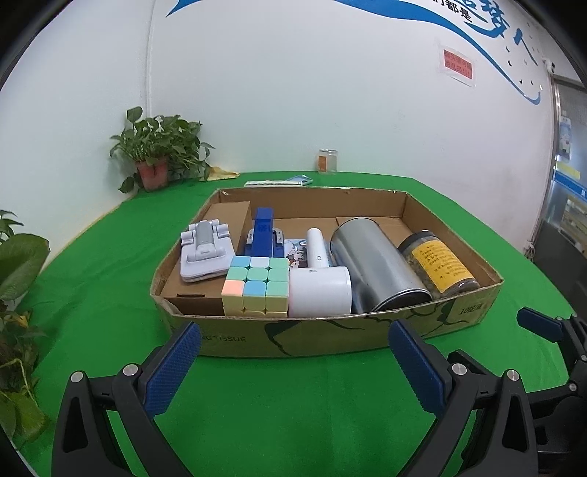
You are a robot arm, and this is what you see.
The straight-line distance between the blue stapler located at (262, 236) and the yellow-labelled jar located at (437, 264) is 21.9 cm.
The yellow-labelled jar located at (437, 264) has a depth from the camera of 23.0 cm.
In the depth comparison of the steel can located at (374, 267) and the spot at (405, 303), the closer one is the spot at (405, 303).
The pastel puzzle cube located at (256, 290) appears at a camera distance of 18.4 cm.
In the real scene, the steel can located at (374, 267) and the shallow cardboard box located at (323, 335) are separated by 9.4 cm, point to point.
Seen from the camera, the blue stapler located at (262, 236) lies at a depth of 28.0 cm.
